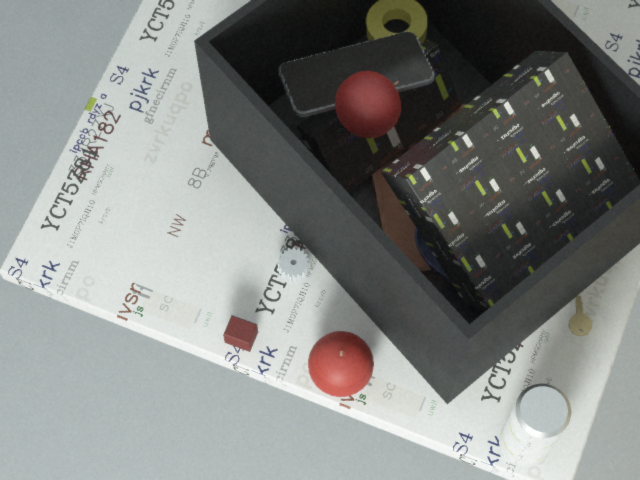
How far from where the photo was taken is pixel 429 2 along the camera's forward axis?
157.4cm

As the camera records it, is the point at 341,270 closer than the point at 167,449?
Yes

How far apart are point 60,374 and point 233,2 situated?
0.936m

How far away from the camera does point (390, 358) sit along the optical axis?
145.8 cm

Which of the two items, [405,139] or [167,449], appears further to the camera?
[167,449]

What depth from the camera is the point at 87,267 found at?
1.496m

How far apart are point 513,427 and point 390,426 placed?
0.516ft

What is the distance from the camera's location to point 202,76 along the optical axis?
4.620 ft

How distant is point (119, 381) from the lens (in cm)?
232.7

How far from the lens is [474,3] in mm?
1484

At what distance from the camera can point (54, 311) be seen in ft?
7.789

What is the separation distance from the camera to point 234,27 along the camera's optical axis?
1.364m

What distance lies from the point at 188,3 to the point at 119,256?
32.6 cm

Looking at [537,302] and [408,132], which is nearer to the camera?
[537,302]

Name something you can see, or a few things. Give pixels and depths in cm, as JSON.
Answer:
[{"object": "key", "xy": [580, 320], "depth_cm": 147.0}, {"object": "block", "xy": [240, 333], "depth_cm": 143.7}]

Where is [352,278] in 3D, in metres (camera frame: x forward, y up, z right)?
(1.429, -0.040, 0.034)

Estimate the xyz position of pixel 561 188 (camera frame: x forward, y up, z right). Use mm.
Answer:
(1344, 50, 235)

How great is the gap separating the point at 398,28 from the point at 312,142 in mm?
223
